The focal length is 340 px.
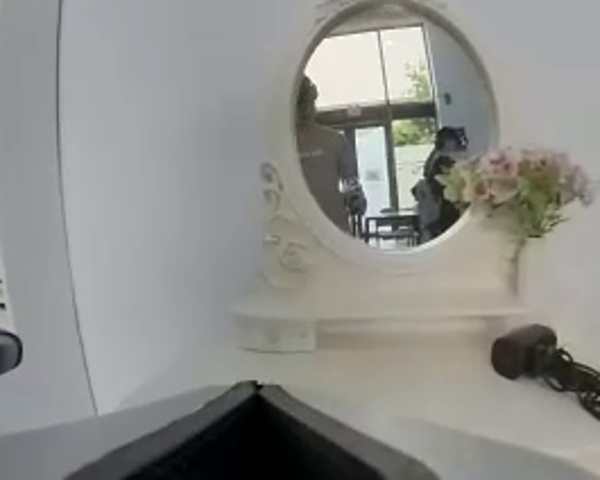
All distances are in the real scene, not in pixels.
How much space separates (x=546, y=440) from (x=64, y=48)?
1.494 m

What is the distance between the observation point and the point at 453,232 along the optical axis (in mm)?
753

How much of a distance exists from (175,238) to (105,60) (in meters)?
0.591

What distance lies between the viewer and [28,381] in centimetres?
77.8

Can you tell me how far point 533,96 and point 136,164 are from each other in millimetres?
1007

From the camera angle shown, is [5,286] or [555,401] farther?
[5,286]

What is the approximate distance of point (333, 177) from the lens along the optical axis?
783 mm

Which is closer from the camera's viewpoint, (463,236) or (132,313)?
(463,236)

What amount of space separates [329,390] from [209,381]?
225 millimetres

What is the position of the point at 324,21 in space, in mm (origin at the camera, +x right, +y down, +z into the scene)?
(66, -490, 691)

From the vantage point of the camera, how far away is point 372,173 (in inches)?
30.48

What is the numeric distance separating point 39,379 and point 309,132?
1042mm

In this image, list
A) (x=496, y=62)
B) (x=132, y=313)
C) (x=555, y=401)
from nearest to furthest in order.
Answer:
(x=555, y=401)
(x=496, y=62)
(x=132, y=313)

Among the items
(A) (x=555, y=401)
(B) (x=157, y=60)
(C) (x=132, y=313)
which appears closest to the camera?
(A) (x=555, y=401)

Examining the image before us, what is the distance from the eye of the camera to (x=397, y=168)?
2.514 ft

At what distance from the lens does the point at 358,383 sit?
58.8 centimetres

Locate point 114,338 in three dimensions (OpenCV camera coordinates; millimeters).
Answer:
(-586, 323, 980)

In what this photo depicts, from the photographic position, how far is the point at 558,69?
2.130 feet

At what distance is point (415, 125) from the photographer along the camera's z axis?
74.4cm

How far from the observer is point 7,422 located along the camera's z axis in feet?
2.262

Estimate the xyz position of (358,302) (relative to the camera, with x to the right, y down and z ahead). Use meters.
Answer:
(0.130, 0.137, 0.750)

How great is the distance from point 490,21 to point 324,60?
0.392m
